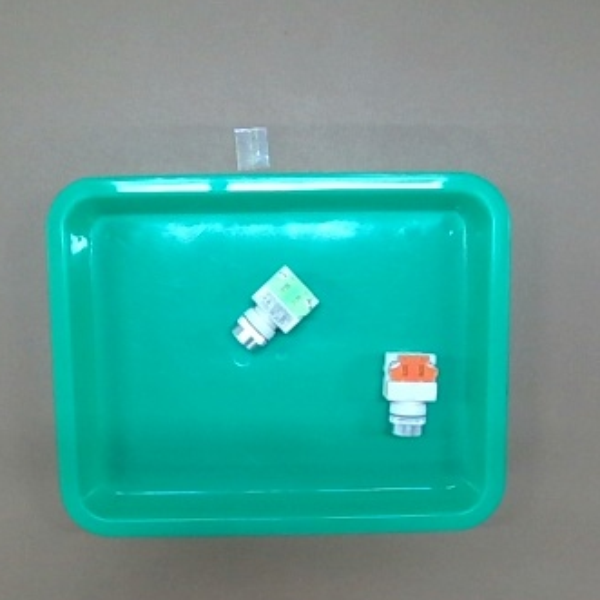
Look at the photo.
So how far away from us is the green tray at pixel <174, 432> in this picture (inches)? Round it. 21 in
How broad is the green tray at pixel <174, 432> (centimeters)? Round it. 33 cm
